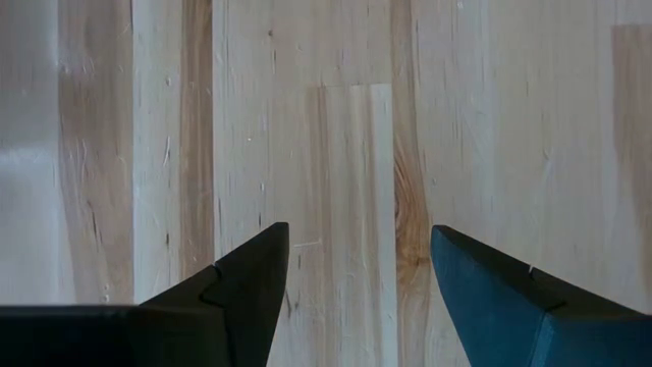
| camera-to-spot at pixel [519, 336] distance (cm) | 6.4 |
| camera-to-spot at pixel [390, 216] distance (cm) | 15.3 |
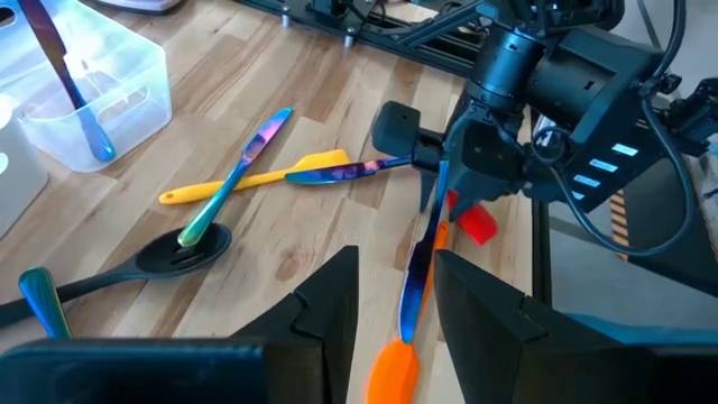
| camera-to-spot at pixel [398, 320] distance (cm) | 34.3 |
| camera-to-spot at pixel [34, 25] distance (cm) | 38.3 |
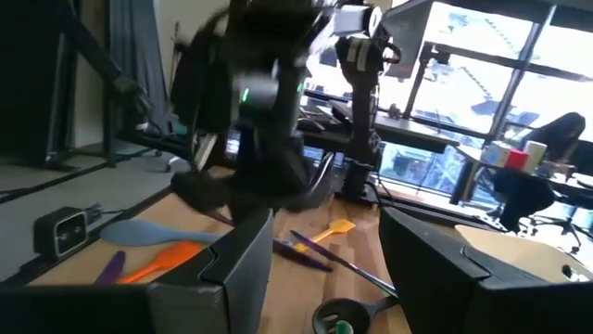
| camera-to-spot at pixel [64, 235] distance (cm) | 34.8 |
| camera-to-spot at pixel [568, 62] distance (cm) | 318.4 |
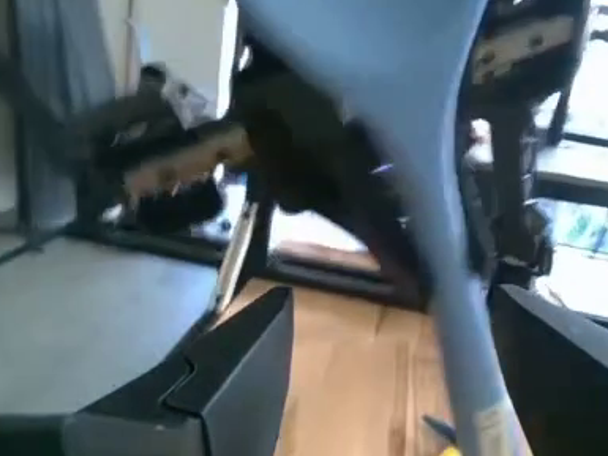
| camera-to-spot at pixel [283, 384] distance (cm) | 9.5 |
| camera-to-spot at pixel [256, 210] distance (cm) | 69.7 |
